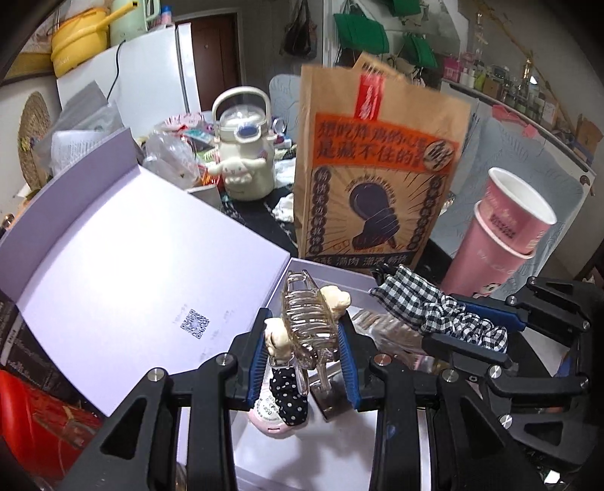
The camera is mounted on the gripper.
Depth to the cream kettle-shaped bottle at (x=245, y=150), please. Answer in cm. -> About 32 cm
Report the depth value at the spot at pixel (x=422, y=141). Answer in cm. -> About 16 cm
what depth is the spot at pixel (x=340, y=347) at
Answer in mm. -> About 94 mm
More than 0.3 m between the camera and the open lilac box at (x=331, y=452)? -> No
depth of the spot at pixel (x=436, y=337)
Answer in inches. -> About 4 in
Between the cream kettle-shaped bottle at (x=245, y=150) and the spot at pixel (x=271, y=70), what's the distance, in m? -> About 2.70 m
